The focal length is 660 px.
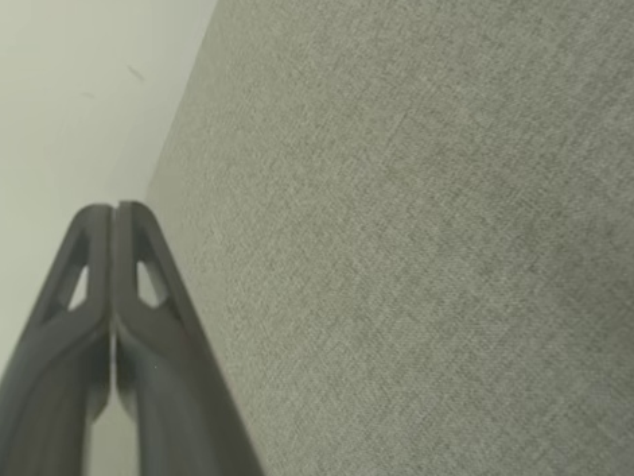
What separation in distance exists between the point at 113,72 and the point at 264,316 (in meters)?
0.378

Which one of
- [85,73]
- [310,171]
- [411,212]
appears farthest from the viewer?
[85,73]

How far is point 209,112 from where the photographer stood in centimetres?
41.9

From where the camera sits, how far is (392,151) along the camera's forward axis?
0.242m

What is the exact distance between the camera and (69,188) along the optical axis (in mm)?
624

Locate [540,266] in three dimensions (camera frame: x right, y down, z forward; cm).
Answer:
(5.4, 0.7, 18.7)

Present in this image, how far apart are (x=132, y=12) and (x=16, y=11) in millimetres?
103

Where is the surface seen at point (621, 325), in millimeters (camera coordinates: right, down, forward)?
(66, 19, 169)

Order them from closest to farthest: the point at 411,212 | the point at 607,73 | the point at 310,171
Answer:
the point at 607,73 → the point at 411,212 → the point at 310,171

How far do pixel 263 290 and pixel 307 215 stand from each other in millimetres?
43

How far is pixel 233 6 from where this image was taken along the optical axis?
425mm

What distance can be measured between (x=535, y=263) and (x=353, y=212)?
0.080 metres

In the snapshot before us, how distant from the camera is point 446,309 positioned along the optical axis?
209mm

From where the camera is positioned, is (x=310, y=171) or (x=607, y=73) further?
(x=310, y=171)

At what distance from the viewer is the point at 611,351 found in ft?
0.557

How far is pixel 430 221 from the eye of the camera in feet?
0.724

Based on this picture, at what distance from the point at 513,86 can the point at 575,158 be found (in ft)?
0.102

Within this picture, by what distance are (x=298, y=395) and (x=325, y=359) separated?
0.021 metres

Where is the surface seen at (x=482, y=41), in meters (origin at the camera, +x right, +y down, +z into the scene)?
(0.049, -0.060, 0.217)

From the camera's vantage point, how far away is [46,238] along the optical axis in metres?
0.640

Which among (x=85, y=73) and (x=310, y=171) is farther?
(x=85, y=73)

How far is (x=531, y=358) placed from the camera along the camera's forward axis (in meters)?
0.185
